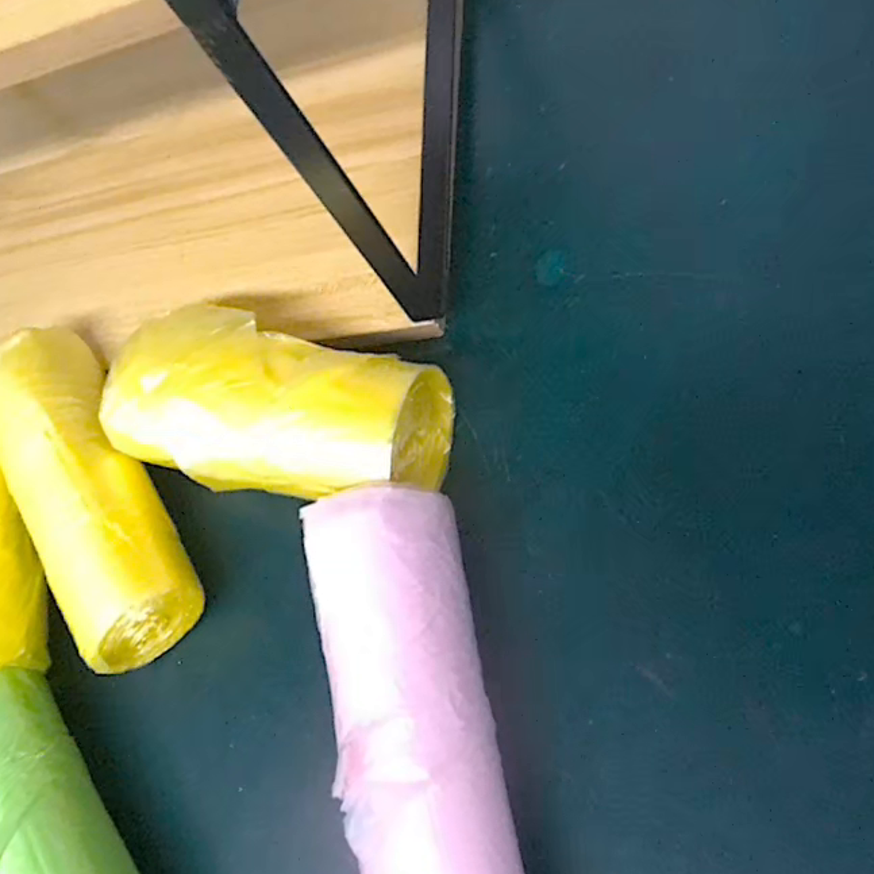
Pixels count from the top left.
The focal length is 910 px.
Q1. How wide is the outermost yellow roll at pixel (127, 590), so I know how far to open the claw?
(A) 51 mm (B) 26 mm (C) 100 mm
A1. (A)

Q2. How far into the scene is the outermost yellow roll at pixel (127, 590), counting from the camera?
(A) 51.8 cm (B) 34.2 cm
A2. (B)

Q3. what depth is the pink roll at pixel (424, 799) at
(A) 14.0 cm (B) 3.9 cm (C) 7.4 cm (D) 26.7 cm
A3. (D)

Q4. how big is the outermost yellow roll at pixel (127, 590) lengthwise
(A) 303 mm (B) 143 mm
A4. (B)

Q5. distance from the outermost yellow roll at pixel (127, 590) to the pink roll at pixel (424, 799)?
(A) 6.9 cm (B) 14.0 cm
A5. (B)

